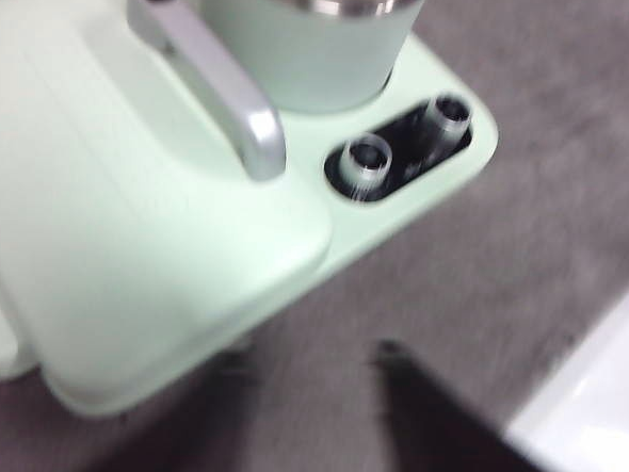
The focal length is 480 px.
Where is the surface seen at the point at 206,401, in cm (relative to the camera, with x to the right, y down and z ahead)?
(-2.0, 3.1, 9.1)

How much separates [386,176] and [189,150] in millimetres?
132

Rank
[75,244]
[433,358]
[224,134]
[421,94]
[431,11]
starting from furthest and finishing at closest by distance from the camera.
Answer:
1. [431,11]
2. [421,94]
3. [433,358]
4. [224,134]
5. [75,244]

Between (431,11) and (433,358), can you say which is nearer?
(433,358)

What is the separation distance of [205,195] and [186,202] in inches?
0.45

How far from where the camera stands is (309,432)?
0.30m

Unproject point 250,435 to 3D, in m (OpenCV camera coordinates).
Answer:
(-0.039, 0.121, 0.292)

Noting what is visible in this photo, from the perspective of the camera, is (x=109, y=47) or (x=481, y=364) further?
(x=481, y=364)

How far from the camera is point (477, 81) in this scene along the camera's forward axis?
493 mm

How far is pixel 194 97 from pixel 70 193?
95 millimetres

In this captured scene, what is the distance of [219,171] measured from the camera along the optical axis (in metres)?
0.28

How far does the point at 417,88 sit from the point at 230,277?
229 mm

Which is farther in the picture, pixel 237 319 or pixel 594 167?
pixel 594 167

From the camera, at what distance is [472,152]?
364 mm

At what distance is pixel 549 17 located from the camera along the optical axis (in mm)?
572

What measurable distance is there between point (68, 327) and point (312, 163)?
0.18 metres

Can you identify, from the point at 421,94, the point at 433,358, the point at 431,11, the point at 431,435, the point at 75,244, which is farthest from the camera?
the point at 431,11

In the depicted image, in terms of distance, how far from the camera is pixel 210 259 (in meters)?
0.25

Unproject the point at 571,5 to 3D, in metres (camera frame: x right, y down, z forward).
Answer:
(0.313, -0.281, 0.594)

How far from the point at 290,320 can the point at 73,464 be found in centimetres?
15.1

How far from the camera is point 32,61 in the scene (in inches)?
11.54

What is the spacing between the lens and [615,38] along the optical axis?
0.58m

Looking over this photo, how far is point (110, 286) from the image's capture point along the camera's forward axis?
0.24 m
